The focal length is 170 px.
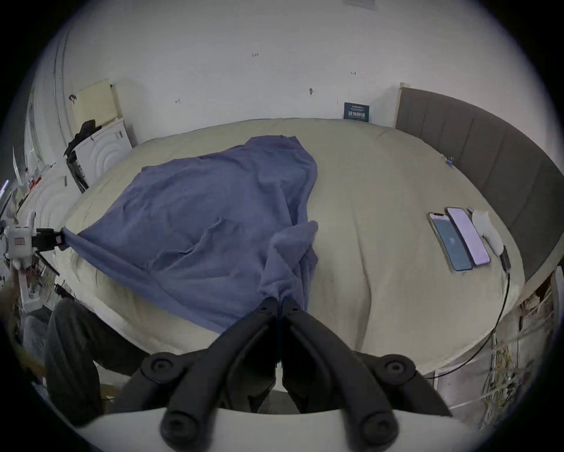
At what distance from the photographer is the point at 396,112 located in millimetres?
777

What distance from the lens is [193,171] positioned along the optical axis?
386 mm

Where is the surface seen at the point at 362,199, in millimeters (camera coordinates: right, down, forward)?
(158, -52, 303)

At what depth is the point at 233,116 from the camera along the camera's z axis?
985mm

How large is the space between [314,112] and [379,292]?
1134 millimetres

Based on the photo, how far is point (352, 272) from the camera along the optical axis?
0.677ft

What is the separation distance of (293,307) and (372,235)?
20.7cm

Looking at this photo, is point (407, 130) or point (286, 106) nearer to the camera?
point (407, 130)

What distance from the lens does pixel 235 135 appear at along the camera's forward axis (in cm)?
66.0

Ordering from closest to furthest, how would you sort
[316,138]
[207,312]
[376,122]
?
[207,312] < [316,138] < [376,122]

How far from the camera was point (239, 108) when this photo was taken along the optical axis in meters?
0.95

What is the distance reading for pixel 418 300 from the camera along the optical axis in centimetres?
16.3

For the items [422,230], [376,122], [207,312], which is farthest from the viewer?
[376,122]

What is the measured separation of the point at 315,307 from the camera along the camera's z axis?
18.0cm

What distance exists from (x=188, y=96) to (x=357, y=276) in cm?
145.0

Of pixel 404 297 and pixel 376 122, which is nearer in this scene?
pixel 404 297

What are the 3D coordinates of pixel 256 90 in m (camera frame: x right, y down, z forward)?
(-0.169, -0.889, 0.851)

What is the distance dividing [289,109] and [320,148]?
704 millimetres

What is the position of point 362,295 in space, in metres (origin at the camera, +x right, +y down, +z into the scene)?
(0.101, 0.087, 0.182)

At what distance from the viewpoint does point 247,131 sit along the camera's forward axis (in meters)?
0.69

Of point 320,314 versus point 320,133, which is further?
point 320,133

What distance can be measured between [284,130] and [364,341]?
765 millimetres

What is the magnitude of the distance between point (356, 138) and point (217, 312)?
27.74 inches
